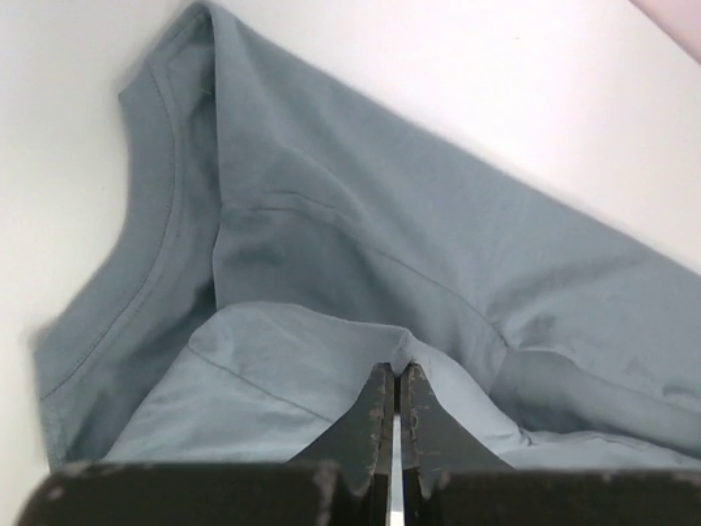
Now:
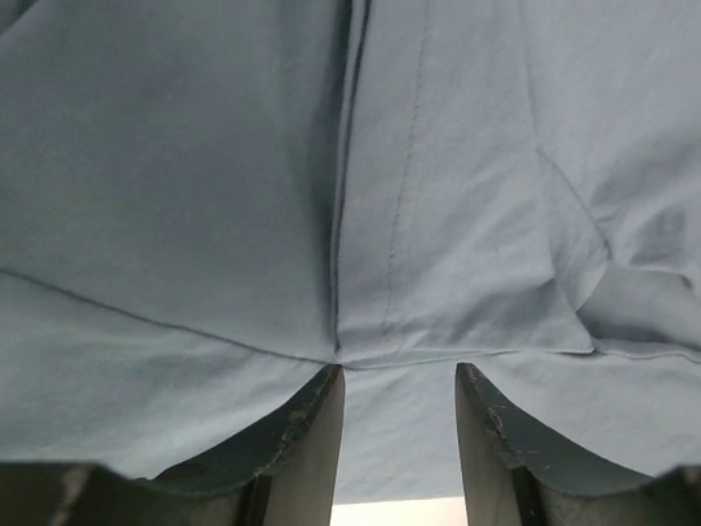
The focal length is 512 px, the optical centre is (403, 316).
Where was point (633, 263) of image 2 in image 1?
[521, 346]
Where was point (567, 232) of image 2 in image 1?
[475, 331]
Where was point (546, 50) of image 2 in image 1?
[442, 246]
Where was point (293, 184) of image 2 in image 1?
[330, 313]
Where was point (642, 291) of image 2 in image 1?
[540, 366]
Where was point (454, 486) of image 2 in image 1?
hidden
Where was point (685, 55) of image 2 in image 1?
[521, 239]
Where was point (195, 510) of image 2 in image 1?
on the gripper
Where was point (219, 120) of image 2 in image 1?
[300, 288]
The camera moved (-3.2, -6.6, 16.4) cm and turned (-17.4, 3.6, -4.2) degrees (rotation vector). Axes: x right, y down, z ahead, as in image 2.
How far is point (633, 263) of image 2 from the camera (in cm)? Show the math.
Match in image 1: (521, 346)
Lens distortion: small
Without the rotation = (521, 346) rotated by (17.4, -3.6, 4.2) degrees = (493, 196)
Parallax in x = 493 - 633 = -140 px
Pixels from centre = 493 - 403 = 90 px
Depth = (focal length * move right - pixels from centre * move ahead) / parallax = (512 * (-3.2) - 90 * 16.4) / (-140) = (-1638.4 - 1476) / (-140) = -3114.4 / (-140) = 22.2 cm
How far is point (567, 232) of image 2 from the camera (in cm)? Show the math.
Match in image 1: (475, 331)
Lens distortion: small
Without the rotation = (475, 331) rotated by (17.4, -3.6, 4.2) degrees = (449, 177)
Parallax in x = 449 - 567 = -118 px
Pixels from centre = 449 - 403 = 46 px
Depth = (focal length * move right - pixels from centre * move ahead) / parallax = (512 * (-3.2) - 46 * 16.4) / (-118) = (-1638.4 - 754.4) / (-118) = -2392.8 / (-118) = 20.3 cm
